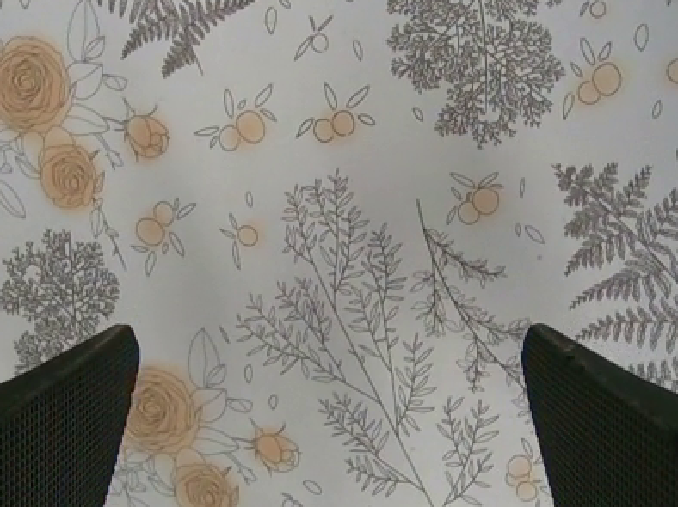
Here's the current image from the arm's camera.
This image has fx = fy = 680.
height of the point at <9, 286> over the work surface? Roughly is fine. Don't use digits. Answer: zero millimetres
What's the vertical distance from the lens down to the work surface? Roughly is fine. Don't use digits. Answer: two hundred fifty-eight millimetres
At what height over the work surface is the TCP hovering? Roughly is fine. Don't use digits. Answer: one hundred sixteen millimetres
